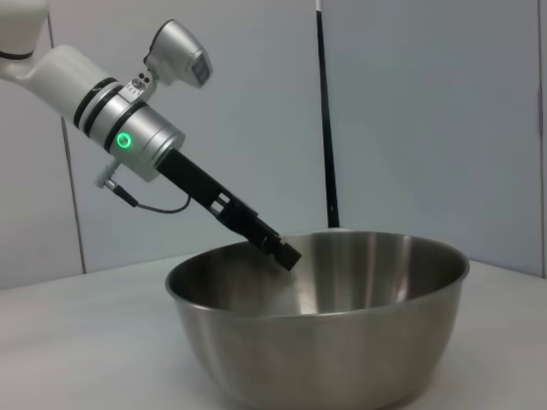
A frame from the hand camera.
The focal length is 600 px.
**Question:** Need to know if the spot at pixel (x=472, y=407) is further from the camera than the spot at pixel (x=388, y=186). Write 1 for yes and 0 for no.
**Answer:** 0

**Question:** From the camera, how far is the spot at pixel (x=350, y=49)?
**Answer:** 926 mm.

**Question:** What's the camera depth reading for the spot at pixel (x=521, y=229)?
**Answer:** 701 mm.

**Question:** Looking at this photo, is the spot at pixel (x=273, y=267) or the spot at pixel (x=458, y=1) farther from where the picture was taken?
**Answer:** The spot at pixel (x=458, y=1).

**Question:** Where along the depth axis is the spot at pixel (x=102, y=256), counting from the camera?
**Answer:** 878 mm.

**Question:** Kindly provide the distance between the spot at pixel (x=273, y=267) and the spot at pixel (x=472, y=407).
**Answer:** 216 mm.

